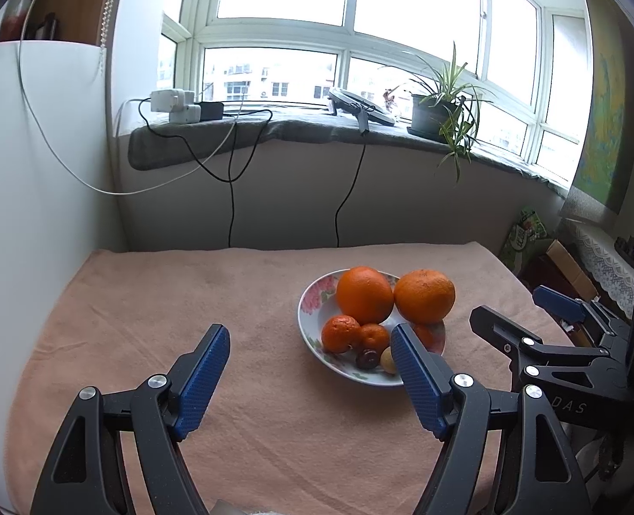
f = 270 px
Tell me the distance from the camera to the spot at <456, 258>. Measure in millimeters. 480
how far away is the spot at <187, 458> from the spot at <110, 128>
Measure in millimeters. 569
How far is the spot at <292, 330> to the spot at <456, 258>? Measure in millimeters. 366
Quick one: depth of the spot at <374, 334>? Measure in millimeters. 264
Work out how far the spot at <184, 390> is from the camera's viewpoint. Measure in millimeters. 67
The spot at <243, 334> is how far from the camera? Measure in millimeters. 287
